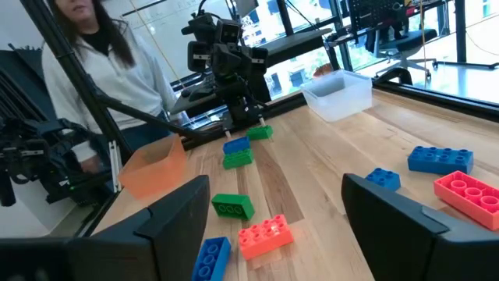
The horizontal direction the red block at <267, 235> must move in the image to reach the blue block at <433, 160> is right.
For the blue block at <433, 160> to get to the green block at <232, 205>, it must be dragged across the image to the left.
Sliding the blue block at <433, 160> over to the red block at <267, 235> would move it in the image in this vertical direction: down.
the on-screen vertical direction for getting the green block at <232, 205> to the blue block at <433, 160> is up
